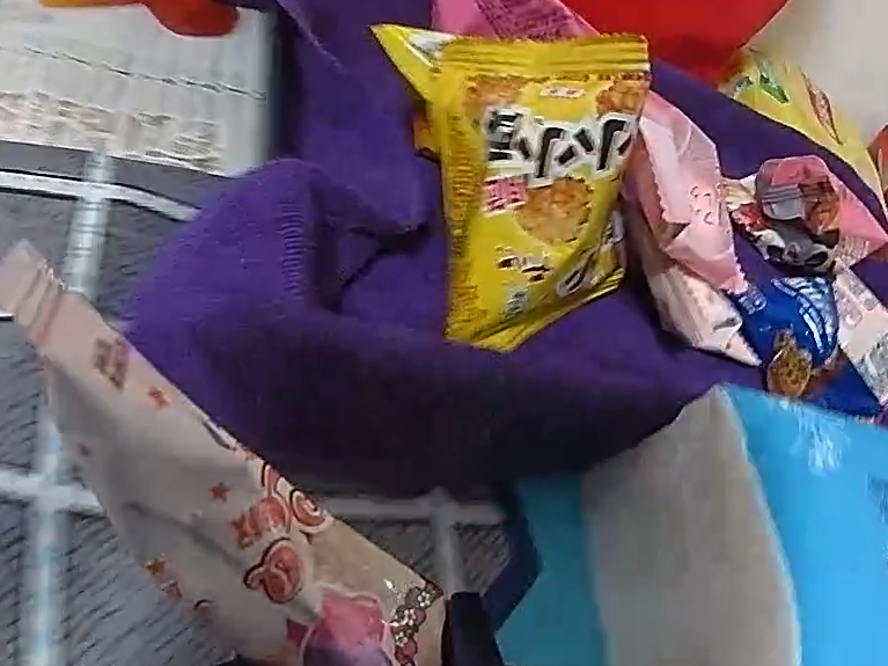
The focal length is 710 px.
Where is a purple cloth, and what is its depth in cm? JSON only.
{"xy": [296, 309], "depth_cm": 12.7}
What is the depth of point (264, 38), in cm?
24.2
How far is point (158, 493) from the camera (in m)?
0.09
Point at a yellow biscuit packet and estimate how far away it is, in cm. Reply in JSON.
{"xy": [528, 121], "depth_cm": 15.2}
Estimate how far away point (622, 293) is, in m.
0.22
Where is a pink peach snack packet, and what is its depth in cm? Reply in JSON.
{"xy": [342, 628], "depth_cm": 9.8}
